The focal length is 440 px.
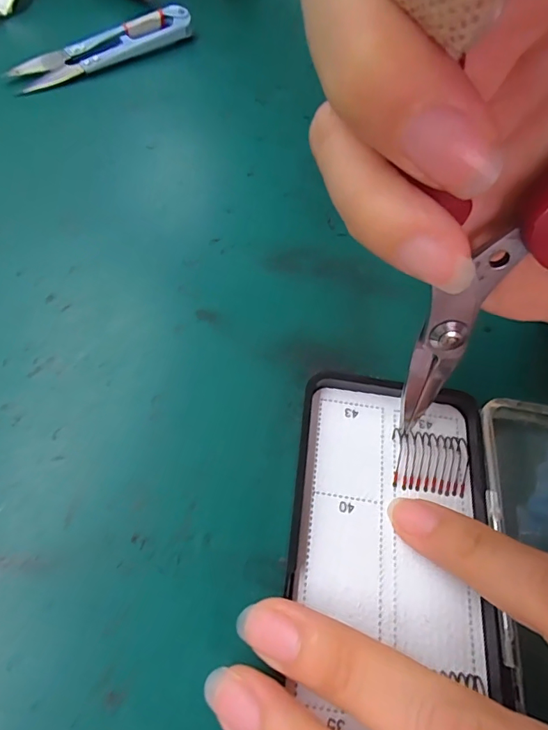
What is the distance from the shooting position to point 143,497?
0.127m

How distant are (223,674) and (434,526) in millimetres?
62

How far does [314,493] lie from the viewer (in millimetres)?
129

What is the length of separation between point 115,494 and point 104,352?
0.049 meters

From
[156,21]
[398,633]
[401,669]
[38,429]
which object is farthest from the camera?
[156,21]

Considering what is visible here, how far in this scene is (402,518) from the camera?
0.400ft

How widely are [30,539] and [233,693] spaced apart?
0.218 ft

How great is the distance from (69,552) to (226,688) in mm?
54

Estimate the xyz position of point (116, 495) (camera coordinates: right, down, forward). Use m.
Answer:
(-0.046, 0.038, 0.127)

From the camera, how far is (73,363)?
146 millimetres

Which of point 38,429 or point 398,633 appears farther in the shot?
point 38,429

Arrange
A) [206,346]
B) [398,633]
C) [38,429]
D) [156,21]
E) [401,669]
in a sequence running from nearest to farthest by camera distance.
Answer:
[401,669], [398,633], [38,429], [206,346], [156,21]

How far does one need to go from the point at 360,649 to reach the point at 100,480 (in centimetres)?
8.2

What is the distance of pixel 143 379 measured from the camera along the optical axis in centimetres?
14.6

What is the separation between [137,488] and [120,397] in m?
0.031

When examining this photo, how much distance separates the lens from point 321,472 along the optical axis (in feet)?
0.435

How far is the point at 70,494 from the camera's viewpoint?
12.6 centimetres

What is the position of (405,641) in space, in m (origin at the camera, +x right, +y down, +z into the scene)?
(0.033, 0.070, 0.113)

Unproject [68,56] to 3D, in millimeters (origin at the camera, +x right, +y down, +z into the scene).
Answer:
(-106, -159, 224)

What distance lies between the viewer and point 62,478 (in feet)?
0.419

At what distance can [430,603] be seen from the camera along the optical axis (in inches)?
4.62

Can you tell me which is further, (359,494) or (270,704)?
(359,494)

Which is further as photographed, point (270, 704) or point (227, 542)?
point (227, 542)
